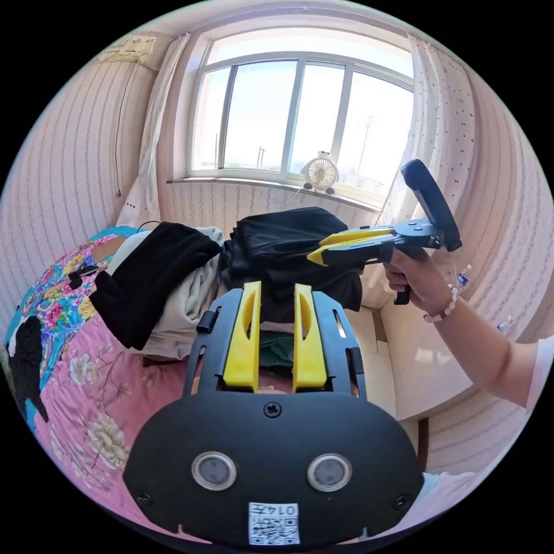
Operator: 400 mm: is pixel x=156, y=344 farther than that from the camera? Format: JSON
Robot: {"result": false}
